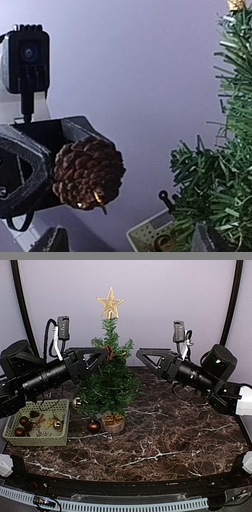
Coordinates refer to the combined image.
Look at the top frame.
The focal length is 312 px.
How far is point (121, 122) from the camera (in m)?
0.738
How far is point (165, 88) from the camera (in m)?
0.752
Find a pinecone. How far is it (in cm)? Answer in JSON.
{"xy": [87, 171], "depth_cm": 15.0}
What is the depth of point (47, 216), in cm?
72.2
